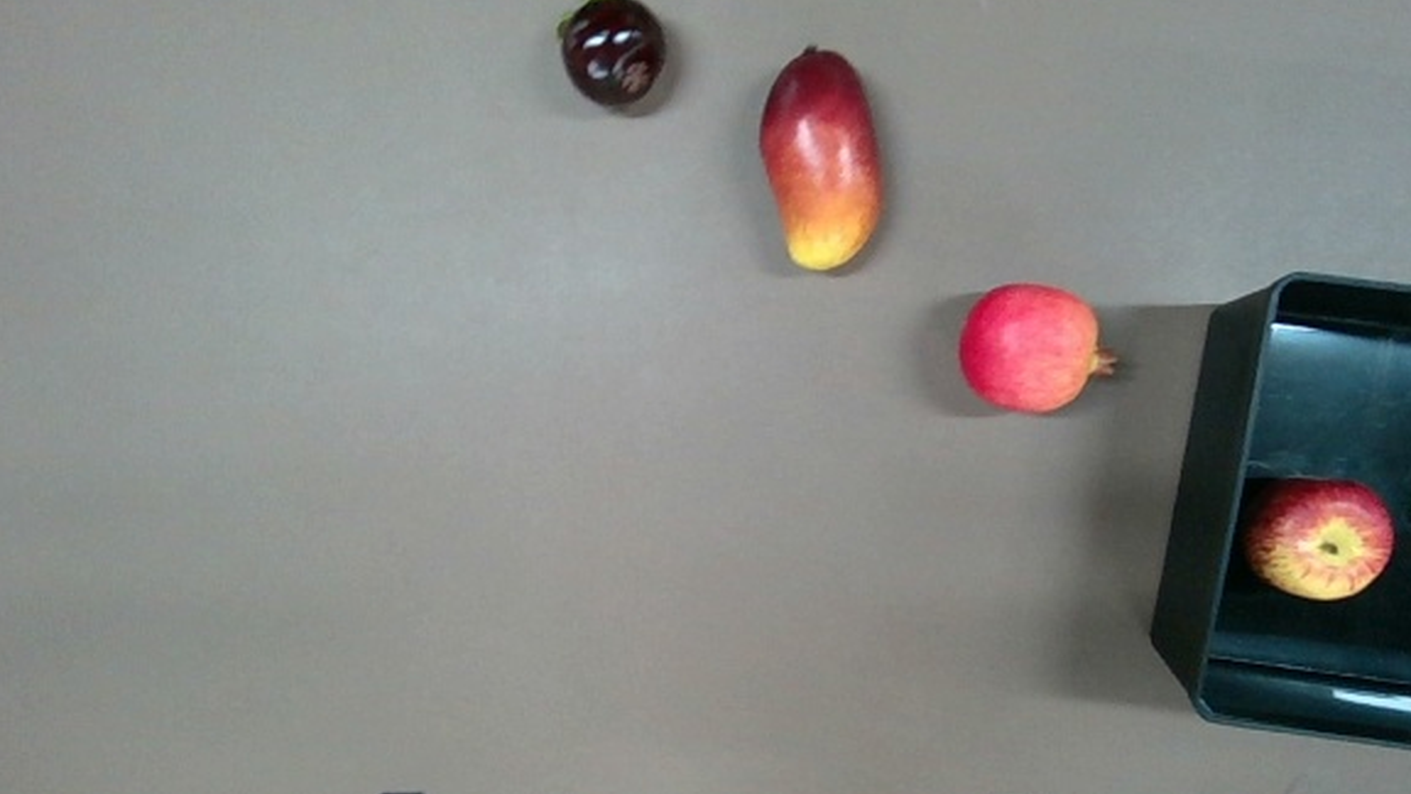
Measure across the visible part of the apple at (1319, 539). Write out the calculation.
Actual size ≈ 6.8 cm
Opposite edges: (1319, 479), (1319, 599)
Size in pixels = 599 − 479 = 120 px
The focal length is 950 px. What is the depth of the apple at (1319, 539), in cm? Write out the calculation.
Depth = focal length × actual size ÷ size in pixels = 950 × 6.8 ÷ 120 = 53.8 cm
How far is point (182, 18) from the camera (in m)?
0.597
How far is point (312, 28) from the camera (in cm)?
59.3
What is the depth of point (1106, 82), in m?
0.566
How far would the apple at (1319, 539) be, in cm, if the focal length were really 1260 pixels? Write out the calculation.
Depth = focal length × actual size ÷ size in pixels = 1260 × 6.8 ÷ 120 = 71.4 cm
